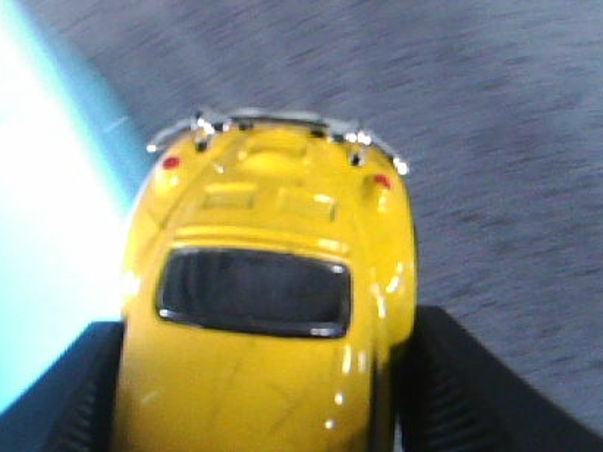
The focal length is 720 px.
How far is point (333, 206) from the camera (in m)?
0.110
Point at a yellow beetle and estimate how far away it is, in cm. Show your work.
Location: (272, 259)
Endpoints: (126, 331), (399, 349)
Size in pixels = sqrt((399 - 126)^2 + (349 - 331)^2) = 274 px
Real size ≈ 4.1 cm
Distance = focal length * real size / size in pixels = 720 * 4.1 / 274 = 10.8 cm
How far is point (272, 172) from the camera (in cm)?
11.0
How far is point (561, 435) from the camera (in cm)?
8.0
